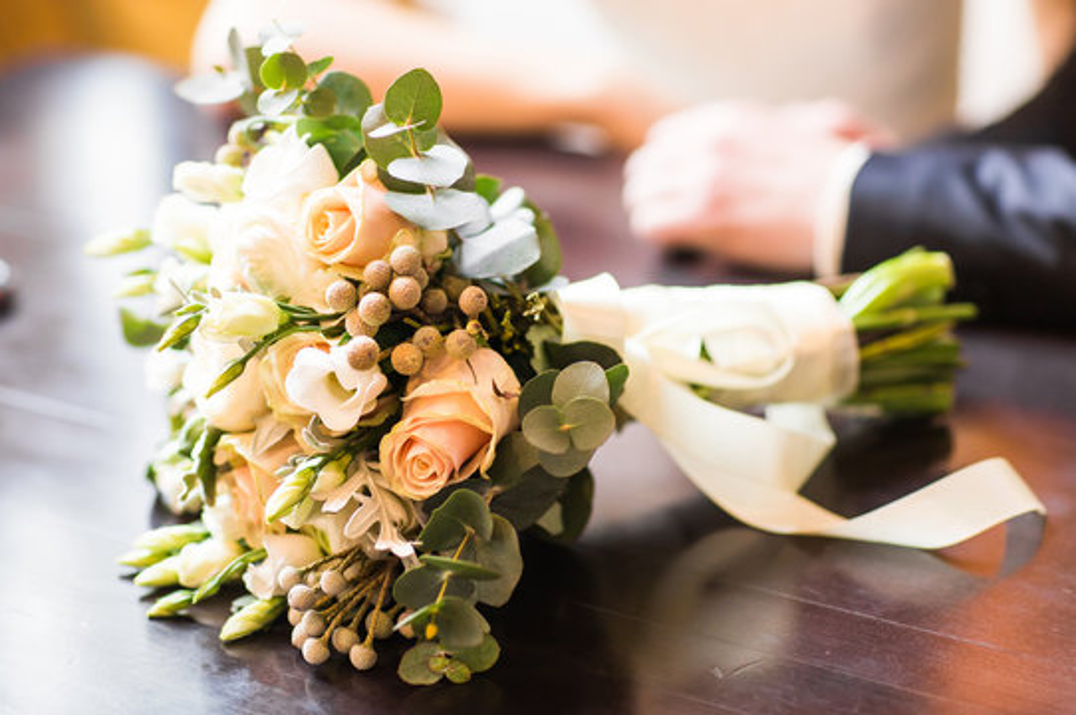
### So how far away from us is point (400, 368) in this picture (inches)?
About 22 inches.

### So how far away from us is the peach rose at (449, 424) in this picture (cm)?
56 centimeters.

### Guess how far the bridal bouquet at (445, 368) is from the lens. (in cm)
The depth is 56 centimeters.

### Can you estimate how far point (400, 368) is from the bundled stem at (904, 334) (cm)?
Best guess: 26 centimeters.

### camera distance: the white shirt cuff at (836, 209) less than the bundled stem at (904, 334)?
No.

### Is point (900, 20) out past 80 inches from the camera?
No.

